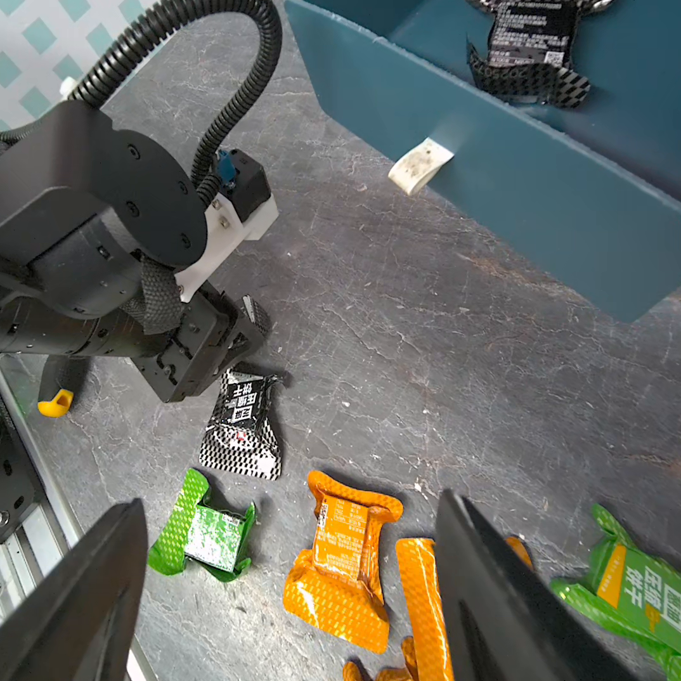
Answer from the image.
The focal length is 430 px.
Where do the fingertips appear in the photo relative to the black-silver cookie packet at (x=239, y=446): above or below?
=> Below.
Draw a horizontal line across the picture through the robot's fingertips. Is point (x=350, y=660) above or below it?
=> Below.
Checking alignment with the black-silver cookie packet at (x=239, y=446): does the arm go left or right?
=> Left.
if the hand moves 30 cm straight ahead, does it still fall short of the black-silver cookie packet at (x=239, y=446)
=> No.
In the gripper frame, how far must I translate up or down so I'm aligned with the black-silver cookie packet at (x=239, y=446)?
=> 16.1 cm down.
